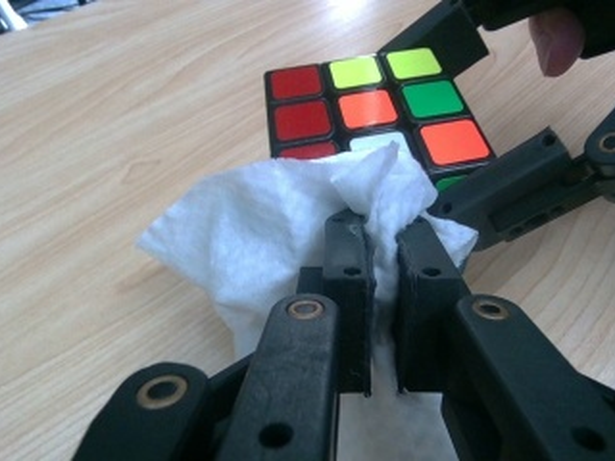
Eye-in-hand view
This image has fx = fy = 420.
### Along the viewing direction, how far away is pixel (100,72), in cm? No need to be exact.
Approx. 28 cm.

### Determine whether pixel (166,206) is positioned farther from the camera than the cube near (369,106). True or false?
True.

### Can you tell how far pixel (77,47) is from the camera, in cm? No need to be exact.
Approx. 30 cm.

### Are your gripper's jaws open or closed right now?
They are mostly closed, pinching something thin between them.

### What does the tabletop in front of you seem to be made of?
Light wood or wood-effect laminate

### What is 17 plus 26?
17 plus 26 is 43.

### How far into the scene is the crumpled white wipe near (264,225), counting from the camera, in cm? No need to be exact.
Approx. 9 cm.

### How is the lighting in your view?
The scene is brightly lit, with a pale glare on the table near the top.

